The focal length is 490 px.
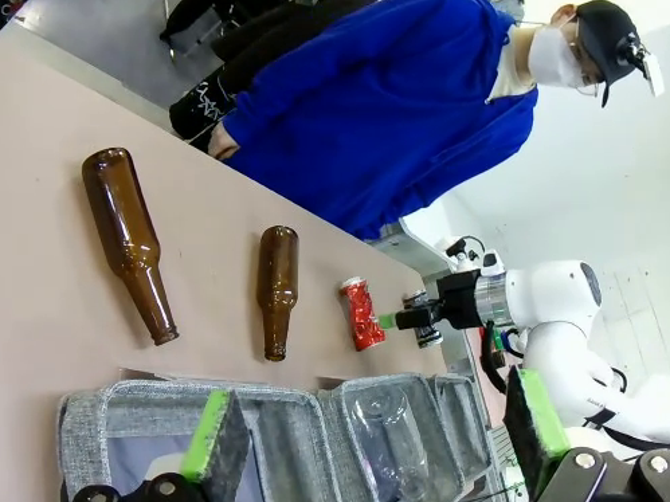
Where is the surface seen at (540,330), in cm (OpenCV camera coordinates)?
(29.6, 11.5, 65.4)

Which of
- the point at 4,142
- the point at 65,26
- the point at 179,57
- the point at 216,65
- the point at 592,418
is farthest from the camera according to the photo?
the point at 216,65

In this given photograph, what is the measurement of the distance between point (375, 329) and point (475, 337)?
1.388 meters

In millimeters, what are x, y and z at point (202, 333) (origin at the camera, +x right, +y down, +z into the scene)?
(-149, 91, 525)

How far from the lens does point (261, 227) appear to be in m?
0.710

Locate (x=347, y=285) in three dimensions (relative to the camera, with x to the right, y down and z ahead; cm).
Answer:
(2.1, 6.0, 84.8)

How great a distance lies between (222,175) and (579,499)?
0.643 meters

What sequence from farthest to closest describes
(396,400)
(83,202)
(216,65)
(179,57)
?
1. (216,65)
2. (179,57)
3. (396,400)
4. (83,202)

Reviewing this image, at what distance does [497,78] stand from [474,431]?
76.9 cm

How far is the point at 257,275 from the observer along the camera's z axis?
65.6 cm

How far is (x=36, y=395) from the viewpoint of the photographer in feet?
1.069

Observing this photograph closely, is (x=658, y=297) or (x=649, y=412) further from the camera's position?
(x=658, y=297)

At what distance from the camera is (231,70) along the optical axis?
1.416 m

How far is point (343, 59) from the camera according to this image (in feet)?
2.699

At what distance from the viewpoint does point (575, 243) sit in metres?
3.364

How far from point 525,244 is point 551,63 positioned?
3.057m

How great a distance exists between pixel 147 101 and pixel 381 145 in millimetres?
1240

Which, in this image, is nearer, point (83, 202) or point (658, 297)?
point (83, 202)

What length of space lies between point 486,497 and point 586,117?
2099 mm

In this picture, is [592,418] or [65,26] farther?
[65,26]

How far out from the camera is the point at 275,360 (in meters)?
0.589

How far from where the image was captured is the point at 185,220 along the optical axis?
1.861ft

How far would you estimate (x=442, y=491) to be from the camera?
0.729m
